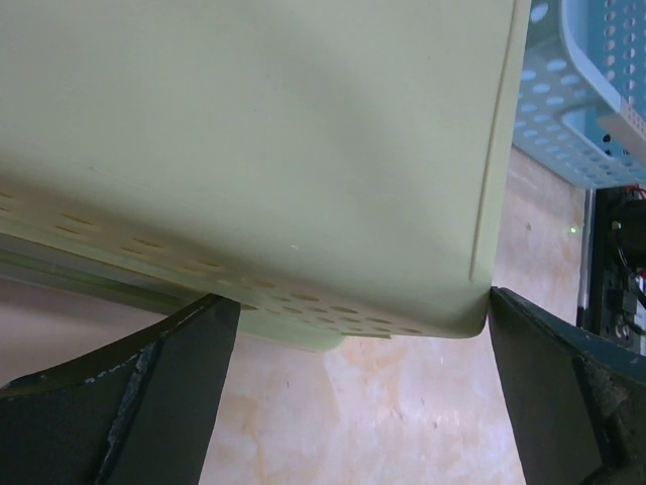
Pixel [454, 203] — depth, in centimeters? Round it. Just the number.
13
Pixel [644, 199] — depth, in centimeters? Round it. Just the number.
35
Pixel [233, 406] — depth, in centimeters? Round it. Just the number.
18
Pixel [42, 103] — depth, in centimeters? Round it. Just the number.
8
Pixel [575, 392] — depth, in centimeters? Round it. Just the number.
8
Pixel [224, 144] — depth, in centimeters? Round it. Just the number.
9
